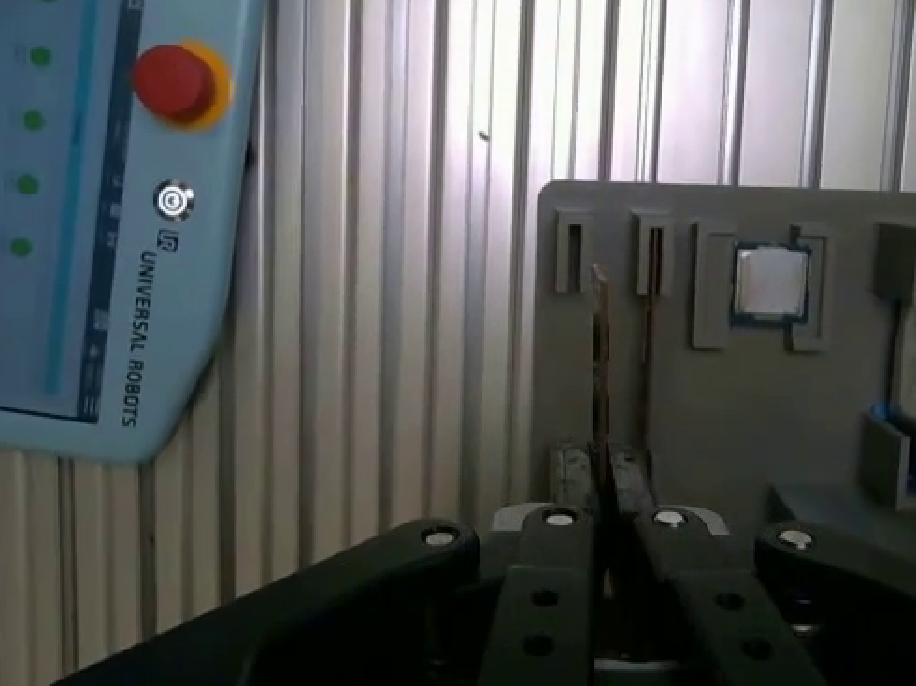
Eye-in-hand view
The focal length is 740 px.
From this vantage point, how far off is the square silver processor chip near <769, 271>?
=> 33.7 cm, roughly.
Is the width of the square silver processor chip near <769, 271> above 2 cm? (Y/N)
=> Y.
